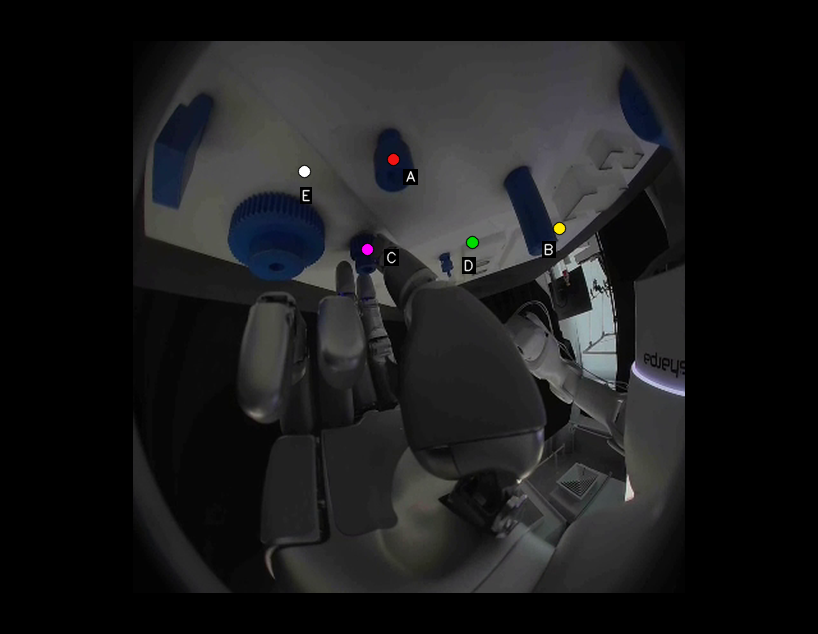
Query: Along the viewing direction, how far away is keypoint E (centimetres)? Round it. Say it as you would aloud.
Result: six centimetres
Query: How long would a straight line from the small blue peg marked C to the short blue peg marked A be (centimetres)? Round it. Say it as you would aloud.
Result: seven centimetres
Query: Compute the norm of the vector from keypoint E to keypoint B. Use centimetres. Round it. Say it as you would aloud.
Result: twenty-six centimetres
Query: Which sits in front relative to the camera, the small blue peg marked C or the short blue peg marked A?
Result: the short blue peg
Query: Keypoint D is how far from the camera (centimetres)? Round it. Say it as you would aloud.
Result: seventeen centimetres
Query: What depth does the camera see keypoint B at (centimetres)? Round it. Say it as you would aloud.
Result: sixteen centimetres
